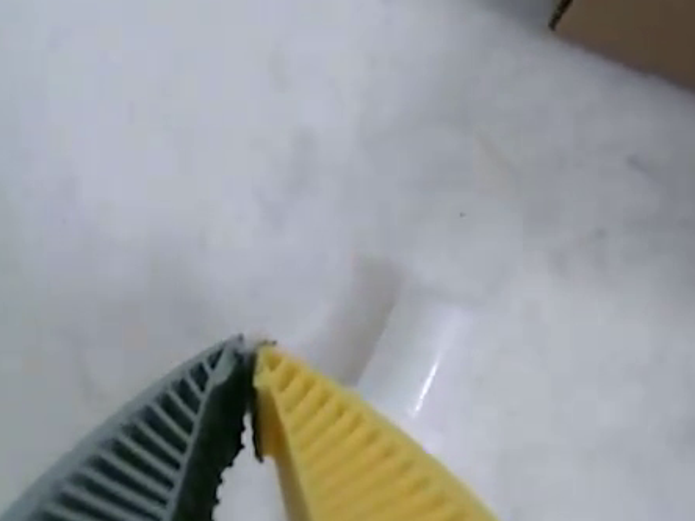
Work out how far point (313, 218) is from the camera's viewpoint.

Estimated at 0.176 metres.

I need to know which of point (118, 474) and point (517, 495) is farther from the camera.

Point (517, 495) lies farther out.

Please report the distance between the lens and point (284, 274).

Point (284, 274) sits about 0.173 metres away.

Checking: how far is point (388, 69) from my camera right now?

About 0.181 metres.

How far away from the viewer does point (282, 85) sit?

That's 0.184 metres.

